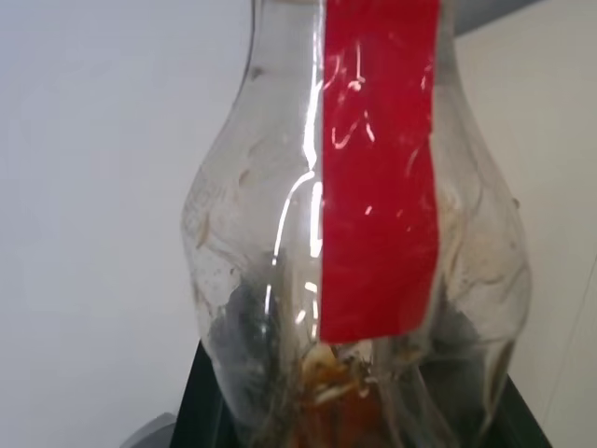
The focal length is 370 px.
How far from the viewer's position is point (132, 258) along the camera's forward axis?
0.46 metres

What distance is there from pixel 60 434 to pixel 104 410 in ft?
0.16

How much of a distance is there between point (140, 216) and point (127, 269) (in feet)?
0.28

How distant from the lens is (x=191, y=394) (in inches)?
2.72

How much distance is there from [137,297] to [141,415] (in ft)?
0.50

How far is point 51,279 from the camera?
1.357 ft

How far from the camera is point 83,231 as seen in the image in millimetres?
422

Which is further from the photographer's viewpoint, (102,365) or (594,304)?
(102,365)

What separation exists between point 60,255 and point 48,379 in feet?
0.46

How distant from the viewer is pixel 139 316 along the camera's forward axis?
1.523ft

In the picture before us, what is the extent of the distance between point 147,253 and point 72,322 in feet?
0.37

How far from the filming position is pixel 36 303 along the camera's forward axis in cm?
40.6

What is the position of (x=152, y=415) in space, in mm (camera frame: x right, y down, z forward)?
(-188, 247, 474)

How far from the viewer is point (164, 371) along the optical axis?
0.48 m

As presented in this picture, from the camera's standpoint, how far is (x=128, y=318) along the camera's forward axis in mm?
457

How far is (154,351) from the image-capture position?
1.557 feet

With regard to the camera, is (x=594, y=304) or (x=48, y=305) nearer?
(x=594, y=304)

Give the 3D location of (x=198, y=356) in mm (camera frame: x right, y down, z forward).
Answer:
(-21, 28, 79)

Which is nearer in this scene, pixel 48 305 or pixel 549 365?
pixel 549 365

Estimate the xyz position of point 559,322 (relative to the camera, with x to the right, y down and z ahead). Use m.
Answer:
(0.176, 0.065, 0.244)

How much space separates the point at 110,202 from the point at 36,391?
0.754ft
